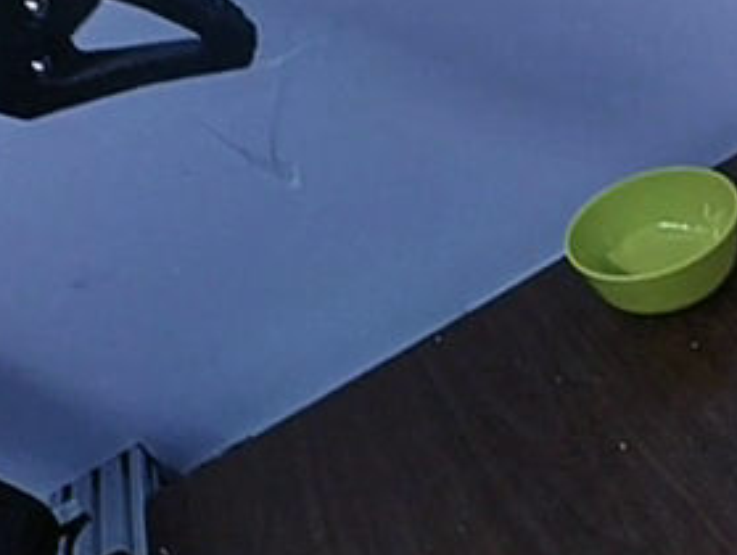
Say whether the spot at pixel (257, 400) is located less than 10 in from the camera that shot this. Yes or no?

No

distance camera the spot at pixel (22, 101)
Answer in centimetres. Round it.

~25 cm

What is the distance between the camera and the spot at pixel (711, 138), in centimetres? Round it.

~69 cm

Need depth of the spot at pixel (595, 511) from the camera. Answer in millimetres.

~445 mm

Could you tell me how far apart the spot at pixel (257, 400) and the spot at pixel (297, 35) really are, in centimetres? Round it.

~28 cm

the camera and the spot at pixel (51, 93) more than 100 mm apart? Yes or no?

Yes

